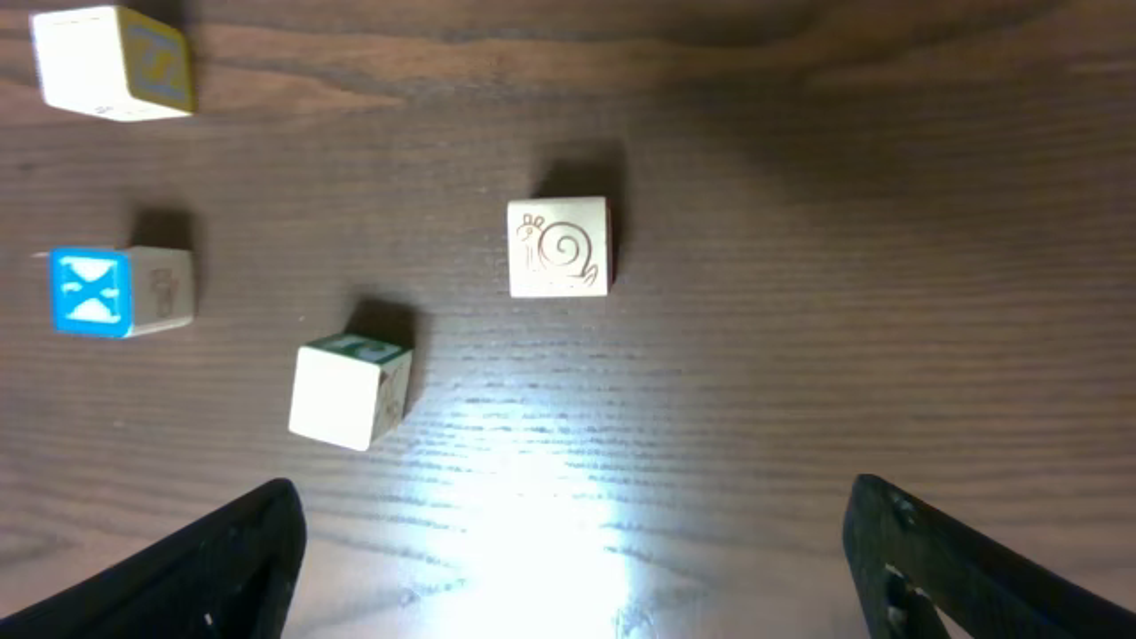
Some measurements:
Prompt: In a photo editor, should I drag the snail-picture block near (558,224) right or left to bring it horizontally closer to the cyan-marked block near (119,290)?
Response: Left.

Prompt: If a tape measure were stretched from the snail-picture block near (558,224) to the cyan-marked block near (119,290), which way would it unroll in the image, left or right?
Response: Left.

